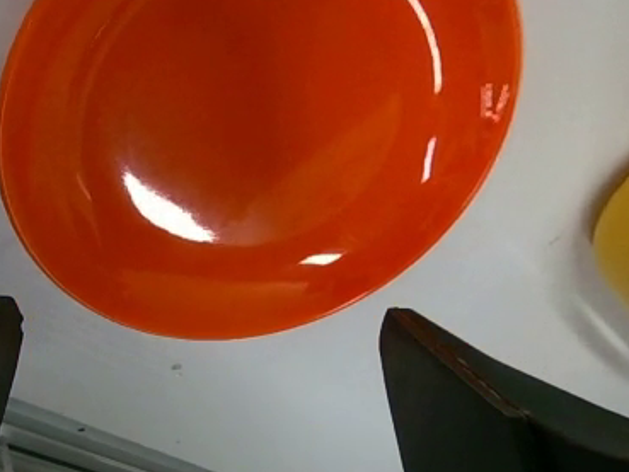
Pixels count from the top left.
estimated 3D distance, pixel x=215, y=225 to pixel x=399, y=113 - 2.6 in
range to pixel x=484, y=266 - 11.1 in
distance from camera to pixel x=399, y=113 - 8.2 in
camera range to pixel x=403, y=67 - 7.8 in
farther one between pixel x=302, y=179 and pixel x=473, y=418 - pixel x=302, y=179
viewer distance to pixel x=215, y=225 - 8.3 in
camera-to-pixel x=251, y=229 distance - 8.6 in
